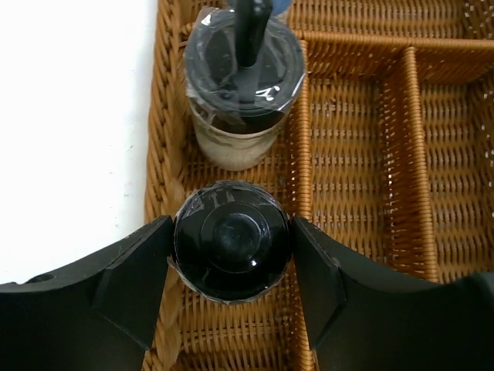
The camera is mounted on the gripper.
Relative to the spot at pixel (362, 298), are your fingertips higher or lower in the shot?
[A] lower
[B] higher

B

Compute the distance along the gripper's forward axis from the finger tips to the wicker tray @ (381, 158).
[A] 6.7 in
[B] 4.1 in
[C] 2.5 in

B

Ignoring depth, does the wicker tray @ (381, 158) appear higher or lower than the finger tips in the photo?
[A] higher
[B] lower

A

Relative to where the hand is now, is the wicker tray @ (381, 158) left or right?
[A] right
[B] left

A

